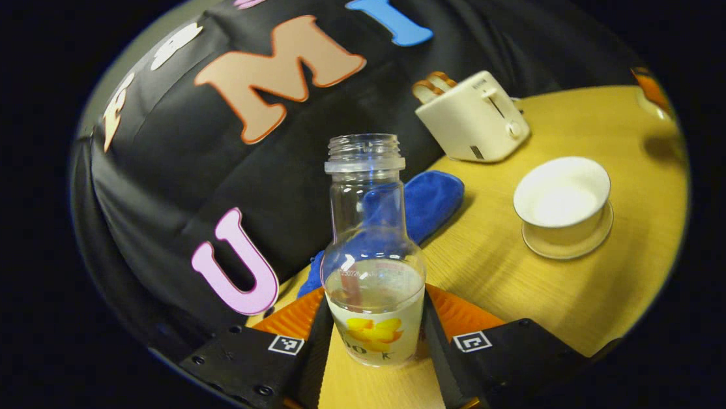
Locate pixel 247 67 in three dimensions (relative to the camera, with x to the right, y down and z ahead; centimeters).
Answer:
(-29.2, -37.4, 34.5)

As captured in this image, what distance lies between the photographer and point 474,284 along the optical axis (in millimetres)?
162

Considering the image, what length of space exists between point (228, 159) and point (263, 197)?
5.61 inches

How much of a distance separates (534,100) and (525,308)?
664mm

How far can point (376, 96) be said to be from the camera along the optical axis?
0.447 m

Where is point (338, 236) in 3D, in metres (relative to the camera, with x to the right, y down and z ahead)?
(-0.012, 0.018, 0.100)

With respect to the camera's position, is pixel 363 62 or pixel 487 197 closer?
pixel 487 197

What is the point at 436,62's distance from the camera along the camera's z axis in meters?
0.436

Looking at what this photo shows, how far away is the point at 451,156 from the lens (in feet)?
1.484

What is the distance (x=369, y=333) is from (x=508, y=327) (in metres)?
0.068

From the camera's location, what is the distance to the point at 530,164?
228 mm

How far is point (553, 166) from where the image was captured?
0.411 ft

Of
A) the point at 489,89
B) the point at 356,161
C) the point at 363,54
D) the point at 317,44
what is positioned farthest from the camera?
the point at 363,54

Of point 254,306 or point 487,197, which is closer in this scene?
point 487,197

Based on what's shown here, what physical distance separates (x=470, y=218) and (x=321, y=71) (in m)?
0.475

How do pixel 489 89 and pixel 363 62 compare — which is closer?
pixel 489 89

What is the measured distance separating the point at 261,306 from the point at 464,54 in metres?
1.017

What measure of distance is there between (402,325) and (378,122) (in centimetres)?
47.9

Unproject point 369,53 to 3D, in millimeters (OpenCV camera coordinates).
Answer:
(8, -447, 413)

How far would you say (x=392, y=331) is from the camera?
0.089 m

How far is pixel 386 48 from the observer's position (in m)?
0.417

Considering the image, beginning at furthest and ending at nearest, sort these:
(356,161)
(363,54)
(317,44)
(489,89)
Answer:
(363,54)
(317,44)
(489,89)
(356,161)

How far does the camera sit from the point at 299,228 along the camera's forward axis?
0.504m
